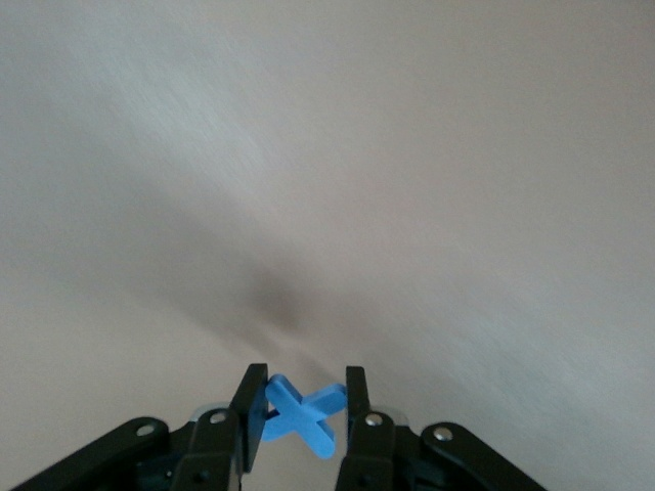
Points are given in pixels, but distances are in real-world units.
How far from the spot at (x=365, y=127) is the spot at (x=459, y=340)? Best guess: 12.5 cm.
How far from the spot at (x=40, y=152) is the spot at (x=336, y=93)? Best guess: 15.3 cm.
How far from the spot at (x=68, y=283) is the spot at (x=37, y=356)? Best guess: 4.2 cm.
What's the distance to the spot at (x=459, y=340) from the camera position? About 21.7 cm.
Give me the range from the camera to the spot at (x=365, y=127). I'd say 20.5 cm.
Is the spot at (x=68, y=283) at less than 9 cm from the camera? no
